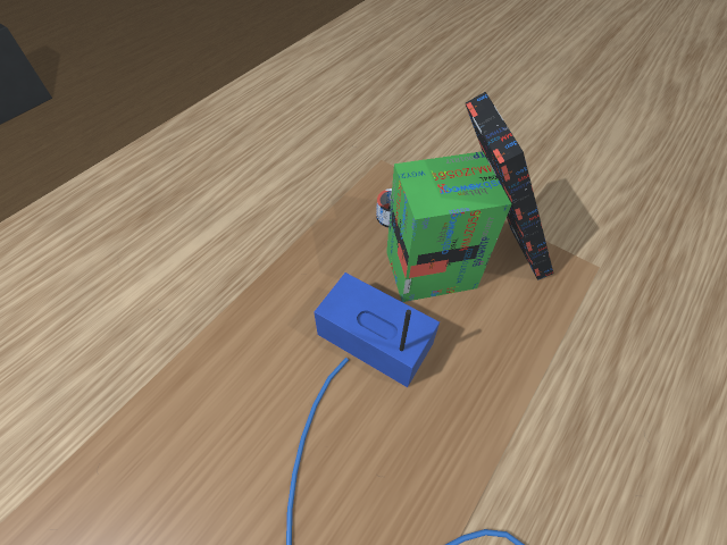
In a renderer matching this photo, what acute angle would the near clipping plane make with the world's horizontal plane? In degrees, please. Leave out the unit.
35
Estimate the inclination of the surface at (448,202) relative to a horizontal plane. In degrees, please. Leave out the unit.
0
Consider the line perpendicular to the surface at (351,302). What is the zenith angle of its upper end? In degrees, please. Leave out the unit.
0
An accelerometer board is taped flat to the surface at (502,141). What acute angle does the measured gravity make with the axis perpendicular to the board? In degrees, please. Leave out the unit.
28
